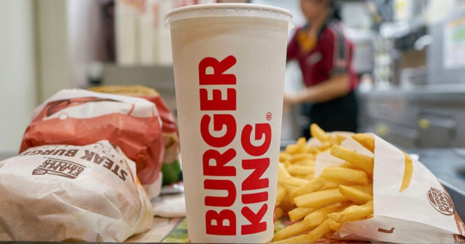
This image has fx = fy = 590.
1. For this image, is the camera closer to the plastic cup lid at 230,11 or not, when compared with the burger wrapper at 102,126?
Yes
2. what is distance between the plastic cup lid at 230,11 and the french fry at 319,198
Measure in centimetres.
17.0 centimetres
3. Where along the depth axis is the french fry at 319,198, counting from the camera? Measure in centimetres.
48.2 centimetres
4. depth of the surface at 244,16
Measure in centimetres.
42.8 centimetres
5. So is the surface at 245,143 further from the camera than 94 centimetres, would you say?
No
